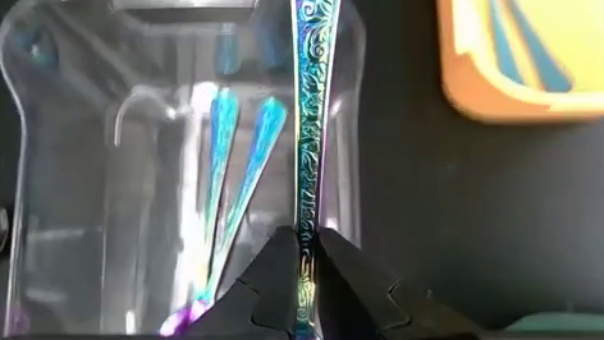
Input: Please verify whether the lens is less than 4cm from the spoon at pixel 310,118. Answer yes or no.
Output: no
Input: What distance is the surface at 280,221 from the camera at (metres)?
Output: Around 0.277m.
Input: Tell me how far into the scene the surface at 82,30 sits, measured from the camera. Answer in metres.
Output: 0.202m or so.
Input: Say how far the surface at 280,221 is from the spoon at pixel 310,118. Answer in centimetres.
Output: Approximately 19.0cm.
